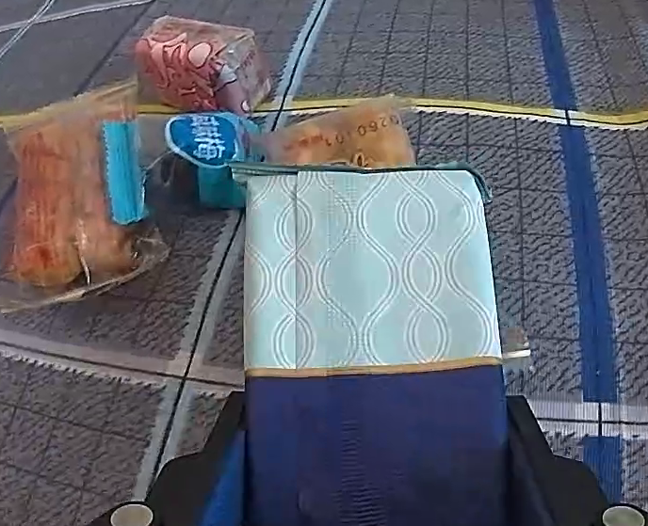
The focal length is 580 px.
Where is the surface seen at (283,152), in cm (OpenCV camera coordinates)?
(-1.2, -3.3, 17.0)

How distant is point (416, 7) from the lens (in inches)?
9.76

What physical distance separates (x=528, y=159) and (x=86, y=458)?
0.158 meters

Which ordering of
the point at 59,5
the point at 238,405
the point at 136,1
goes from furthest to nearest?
the point at 59,5
the point at 136,1
the point at 238,405

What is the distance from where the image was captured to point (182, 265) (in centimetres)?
17.2

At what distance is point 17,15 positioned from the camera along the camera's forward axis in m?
0.344

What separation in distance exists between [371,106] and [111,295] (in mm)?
98

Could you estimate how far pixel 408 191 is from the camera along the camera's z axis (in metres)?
0.127

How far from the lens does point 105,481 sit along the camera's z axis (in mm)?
133

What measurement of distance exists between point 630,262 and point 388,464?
0.095 meters

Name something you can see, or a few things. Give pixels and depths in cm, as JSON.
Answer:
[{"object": "long blue pack", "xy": [373, 410], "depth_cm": 10.6}]

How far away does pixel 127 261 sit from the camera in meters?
0.163

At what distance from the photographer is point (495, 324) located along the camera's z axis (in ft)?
0.363

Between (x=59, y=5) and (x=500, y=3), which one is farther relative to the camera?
(x=59, y=5)

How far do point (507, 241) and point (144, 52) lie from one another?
0.150 meters

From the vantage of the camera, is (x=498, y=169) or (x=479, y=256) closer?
(x=479, y=256)

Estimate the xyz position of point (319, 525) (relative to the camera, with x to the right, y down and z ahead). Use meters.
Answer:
(-0.001, 0.047, 0.097)

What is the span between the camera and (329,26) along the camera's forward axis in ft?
0.807
